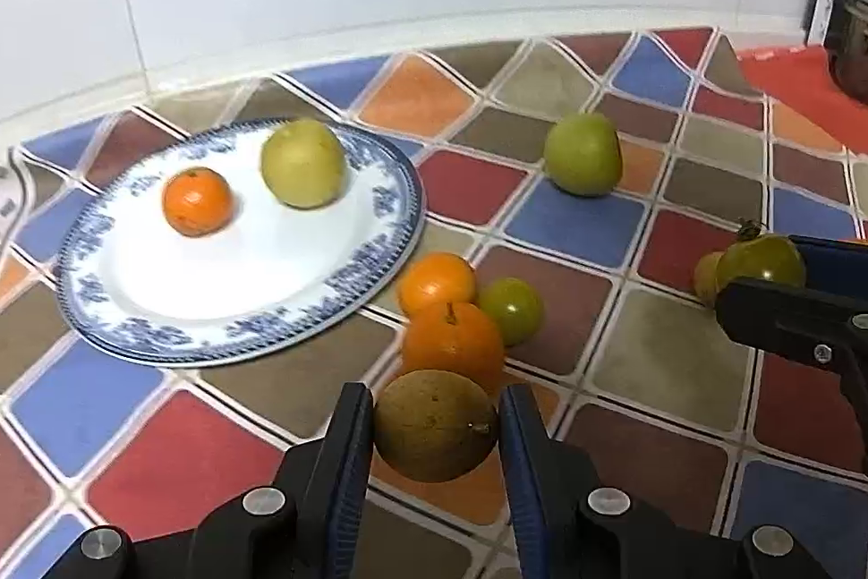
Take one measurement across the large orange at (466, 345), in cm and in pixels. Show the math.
Real size ≈ 3.9 cm
Edge pixels: (406, 330), (504, 356)
Size in the image = √((504 - 406)² + (356 - 330)²) = 101 px
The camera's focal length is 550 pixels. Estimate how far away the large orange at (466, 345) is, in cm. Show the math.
Distance from the camera = focal length · real size / size in the image = 550 · 3.9 / 101 = 21.2 cm
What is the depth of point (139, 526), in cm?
17.0
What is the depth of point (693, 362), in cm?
22.7
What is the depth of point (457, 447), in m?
0.106
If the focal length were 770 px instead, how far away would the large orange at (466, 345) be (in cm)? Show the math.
Distance from the camera = focal length · real size / size in the image = 770 · 3.9 / 101 = 29.7 cm
